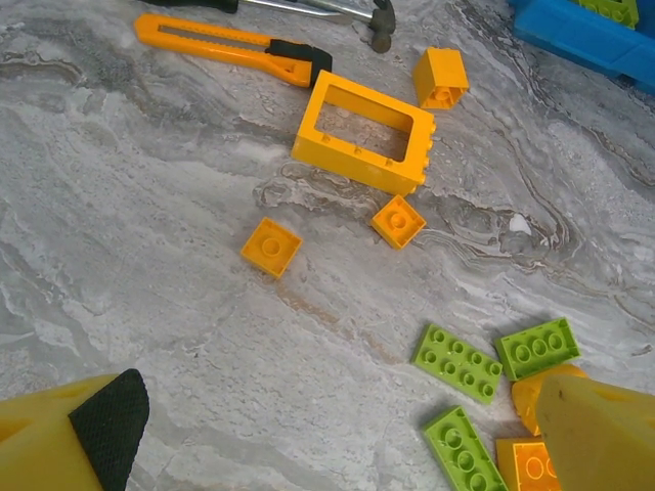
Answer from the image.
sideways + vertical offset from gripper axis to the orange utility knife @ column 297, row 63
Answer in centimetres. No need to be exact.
Move 3 cm left and 7 cm up.

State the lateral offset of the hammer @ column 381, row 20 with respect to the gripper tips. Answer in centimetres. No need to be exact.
From here, 4 cm right.

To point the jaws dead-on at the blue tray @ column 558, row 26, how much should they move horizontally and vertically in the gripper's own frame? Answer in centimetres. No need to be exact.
It's 21 cm right and 10 cm up.

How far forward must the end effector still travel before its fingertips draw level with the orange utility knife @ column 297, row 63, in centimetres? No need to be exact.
The orange utility knife @ column 297, row 63 is 29 cm ahead.

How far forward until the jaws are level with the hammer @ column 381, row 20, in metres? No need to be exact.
Looks like 0.34 m.

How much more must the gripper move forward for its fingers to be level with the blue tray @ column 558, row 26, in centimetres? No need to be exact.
About 36 cm along the axis.

